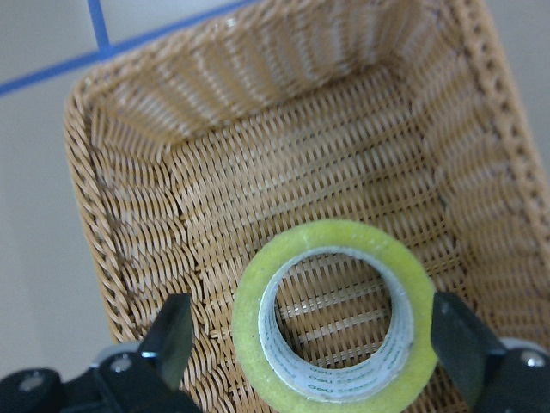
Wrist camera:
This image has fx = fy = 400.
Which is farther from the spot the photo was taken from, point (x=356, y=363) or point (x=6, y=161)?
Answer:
Point (x=6, y=161)
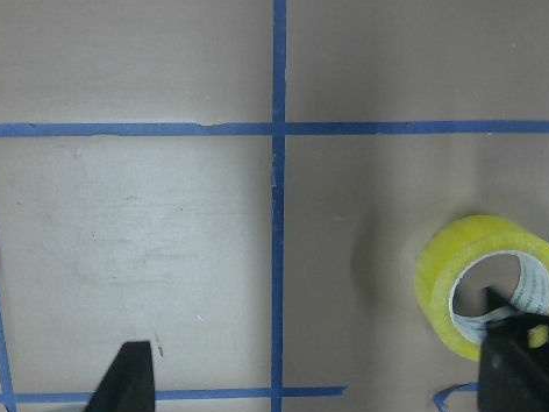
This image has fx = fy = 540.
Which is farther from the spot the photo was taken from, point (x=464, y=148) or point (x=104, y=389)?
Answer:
Point (x=464, y=148)
